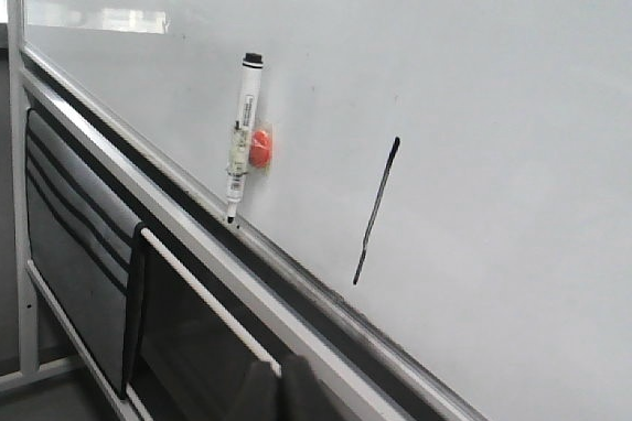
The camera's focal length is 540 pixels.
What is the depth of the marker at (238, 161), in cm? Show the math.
Actual size ≈ 13.8 cm
Edges: (229, 223), (254, 53)
Apparent size = √((254 - 229)² + (223 - 53)²) = 172 px
Distance = focal length × actual size / apparent size = 540 × 13.8 / 172 = 43.3 cm
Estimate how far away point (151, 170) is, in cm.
60.6
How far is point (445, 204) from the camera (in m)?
0.312
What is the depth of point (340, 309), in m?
0.394
